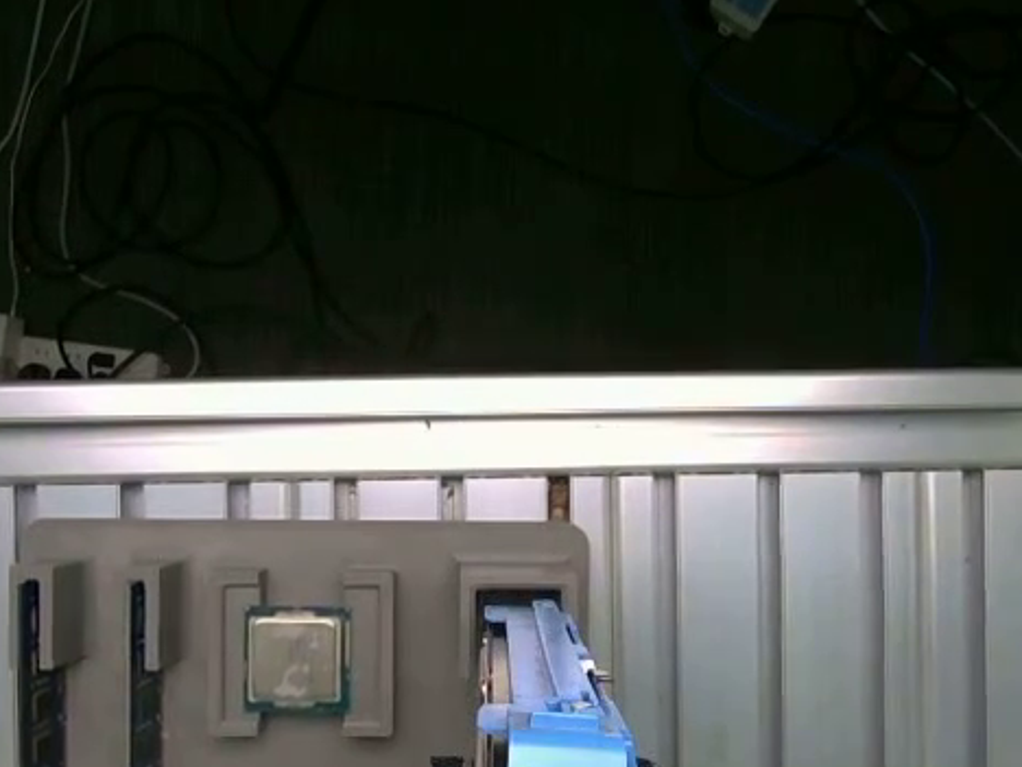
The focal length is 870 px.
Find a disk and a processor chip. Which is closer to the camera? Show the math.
Disk: at (542, 658), depth ≈ 19.6 cm
Processor chip: at (298, 658), depth ≈ 30.3 cm
Compare the depths: 19.6 < 30.3
Closer to the camera: disk
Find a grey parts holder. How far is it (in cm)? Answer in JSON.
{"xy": [416, 556], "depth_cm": 31.6}
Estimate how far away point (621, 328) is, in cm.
115.2
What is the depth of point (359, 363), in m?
1.144
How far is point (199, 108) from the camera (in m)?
1.146
